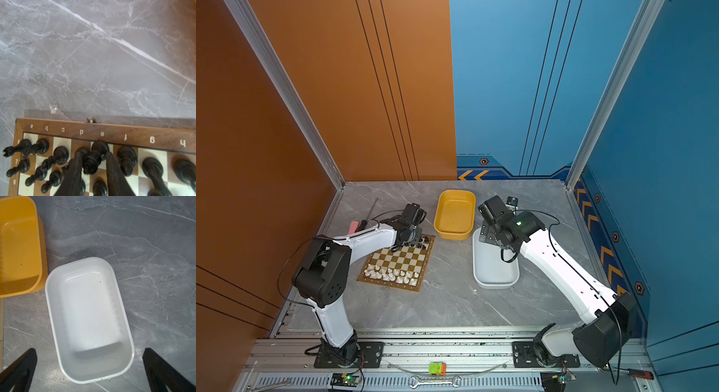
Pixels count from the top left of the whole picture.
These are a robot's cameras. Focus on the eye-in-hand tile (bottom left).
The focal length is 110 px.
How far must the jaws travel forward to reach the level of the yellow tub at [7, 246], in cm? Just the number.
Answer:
30.6
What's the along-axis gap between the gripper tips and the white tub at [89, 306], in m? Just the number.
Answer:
0.193
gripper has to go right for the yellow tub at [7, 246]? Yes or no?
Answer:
No.
